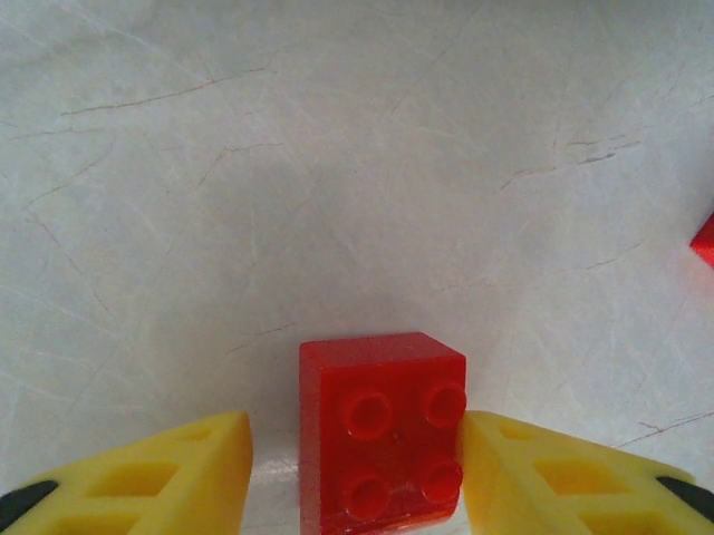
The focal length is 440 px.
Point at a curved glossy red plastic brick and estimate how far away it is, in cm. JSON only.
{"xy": [383, 398], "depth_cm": 8.2}
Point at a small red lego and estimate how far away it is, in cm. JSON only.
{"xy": [703, 244], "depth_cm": 11.6}
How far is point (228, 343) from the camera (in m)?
0.101
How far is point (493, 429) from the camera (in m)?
0.079
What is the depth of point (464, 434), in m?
0.087
